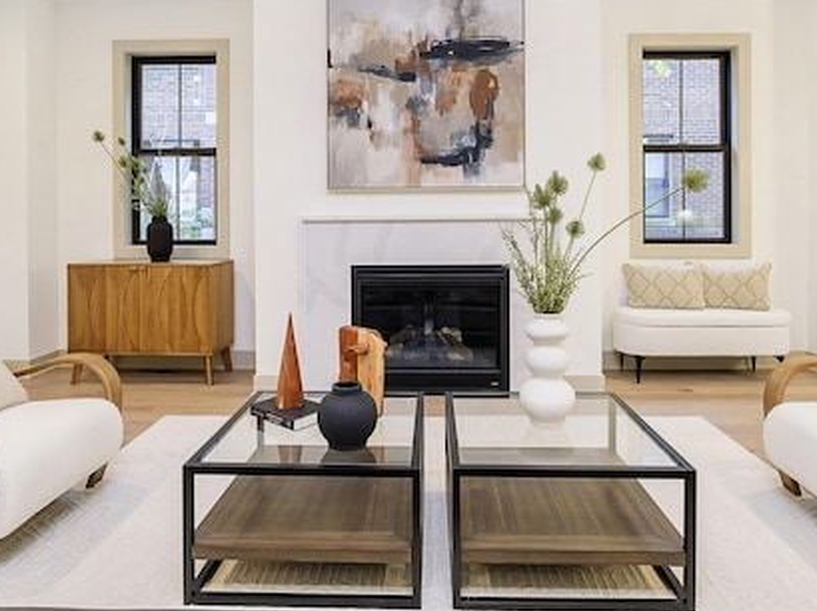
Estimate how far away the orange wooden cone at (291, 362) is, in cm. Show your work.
Edges: (289, 313), (299, 408)
Actual size ≈ 34.7 cm
Size in the image = √((299 - 289)² + (408 - 313)²) = 96 px
Focal length ≈ 670 px
Distance from the camera = focal length · actual size / size in the image = 670 · 34.7 / 96 = 242.2 cm
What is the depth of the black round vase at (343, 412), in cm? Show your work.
Edges: (347, 380), (347, 452)
Actual size ≈ 22.6 cm
Size in the image = 452 - 380 = 72 px
Distance from the camera = focal length · actual size / size in the image = 670 · 22.6 / 72 = 210.3 cm
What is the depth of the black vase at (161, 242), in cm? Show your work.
Edges: (160, 215), (160, 262)
Actual size ≈ 33.9 cm
Size in the image = 262 - 215 = 47 px
Distance from the camera = focal length · actual size / size in the image = 670 · 33.9 / 47 = 483.3 cm
